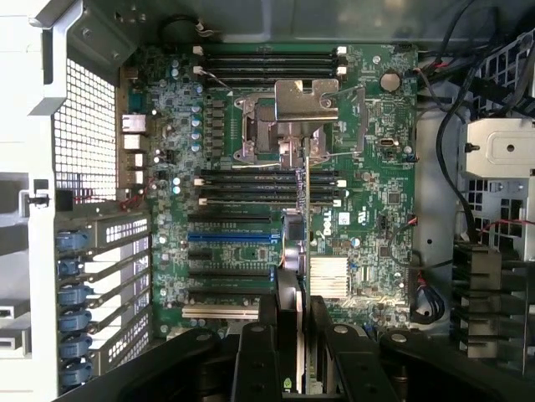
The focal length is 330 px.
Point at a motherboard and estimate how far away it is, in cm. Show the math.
Pixel: (236, 152)
Edges: (149, 190), (414, 190)
Apparent span = 414 − 149 = 265 px
Physical span ≈ 28.5 cm
Depth = focal length × physical span ÷ apparent span = 330 × 28.5 ÷ 265 = 35.5 cm
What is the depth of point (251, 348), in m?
0.09
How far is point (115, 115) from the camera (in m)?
0.32
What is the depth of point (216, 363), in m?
0.10
